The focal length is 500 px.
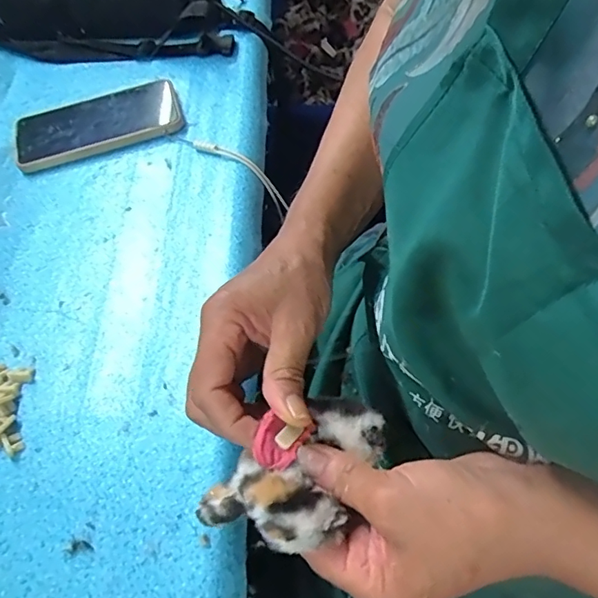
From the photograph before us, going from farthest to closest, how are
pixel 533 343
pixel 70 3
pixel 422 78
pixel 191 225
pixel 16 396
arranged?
pixel 70 3 → pixel 191 225 → pixel 16 396 → pixel 422 78 → pixel 533 343

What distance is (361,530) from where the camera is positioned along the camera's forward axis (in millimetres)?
249

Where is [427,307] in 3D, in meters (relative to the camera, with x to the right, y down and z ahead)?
(0.058, 0.004, 0.228)

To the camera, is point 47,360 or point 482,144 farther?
point 47,360

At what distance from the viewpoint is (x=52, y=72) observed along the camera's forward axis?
0.560m

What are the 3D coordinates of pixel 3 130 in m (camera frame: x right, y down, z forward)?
(-0.305, -0.174, 0.515)

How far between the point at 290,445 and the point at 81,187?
1.117 feet

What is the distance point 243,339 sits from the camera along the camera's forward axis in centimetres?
27.6

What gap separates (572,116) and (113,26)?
1.833 ft

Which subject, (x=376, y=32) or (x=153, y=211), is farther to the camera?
(x=153, y=211)

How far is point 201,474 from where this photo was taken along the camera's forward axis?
329mm

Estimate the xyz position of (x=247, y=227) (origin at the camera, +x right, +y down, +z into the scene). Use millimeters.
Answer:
(-45, -61, 434)

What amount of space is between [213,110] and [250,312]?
1.036 feet

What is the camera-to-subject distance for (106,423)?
13.80 inches

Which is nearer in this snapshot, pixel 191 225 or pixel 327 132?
pixel 327 132

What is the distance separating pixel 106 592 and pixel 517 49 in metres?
0.343

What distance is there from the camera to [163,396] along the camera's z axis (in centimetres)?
35.7

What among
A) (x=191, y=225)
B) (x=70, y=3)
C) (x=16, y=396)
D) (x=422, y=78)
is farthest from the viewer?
(x=70, y=3)

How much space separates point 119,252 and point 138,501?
0.669 feet

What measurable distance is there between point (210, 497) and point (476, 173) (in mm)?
212

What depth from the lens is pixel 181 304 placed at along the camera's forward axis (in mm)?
396

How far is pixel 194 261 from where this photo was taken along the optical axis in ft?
1.372

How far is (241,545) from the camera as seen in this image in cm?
31.8
